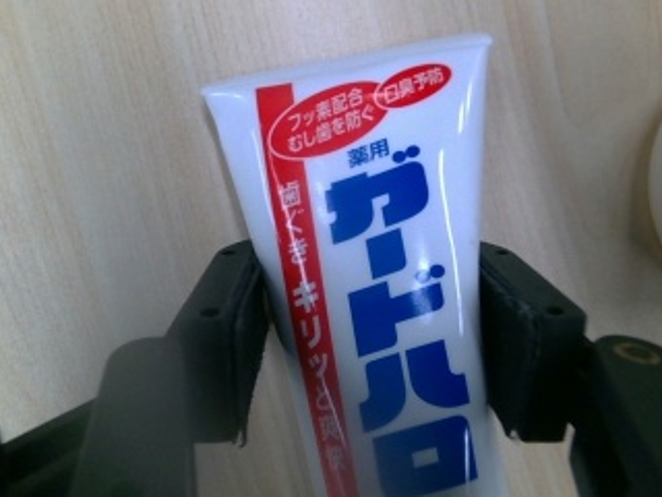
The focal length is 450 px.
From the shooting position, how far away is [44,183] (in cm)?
10.2

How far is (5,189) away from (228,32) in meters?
0.063

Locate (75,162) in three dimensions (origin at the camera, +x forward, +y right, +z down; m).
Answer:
(0.103, -0.059, -0.020)

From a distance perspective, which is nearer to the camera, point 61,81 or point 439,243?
point 439,243

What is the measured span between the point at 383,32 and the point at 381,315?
7.3 centimetres

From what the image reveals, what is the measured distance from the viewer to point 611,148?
0.119 metres

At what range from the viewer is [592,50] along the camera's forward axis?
0.117m

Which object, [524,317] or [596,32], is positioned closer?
[524,317]

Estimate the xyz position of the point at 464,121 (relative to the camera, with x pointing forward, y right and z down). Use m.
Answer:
(0.076, 0.022, -0.021)

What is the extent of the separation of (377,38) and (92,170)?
0.075m

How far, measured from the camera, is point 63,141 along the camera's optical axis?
0.102m

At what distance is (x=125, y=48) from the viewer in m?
0.102

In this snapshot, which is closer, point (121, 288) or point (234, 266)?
point (234, 266)

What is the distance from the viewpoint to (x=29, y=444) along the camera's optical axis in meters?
0.056

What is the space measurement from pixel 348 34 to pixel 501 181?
0.053 meters

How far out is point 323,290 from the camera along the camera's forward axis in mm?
76

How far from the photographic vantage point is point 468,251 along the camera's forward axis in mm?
76

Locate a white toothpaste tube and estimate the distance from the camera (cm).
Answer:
[379,257], 7.4 cm
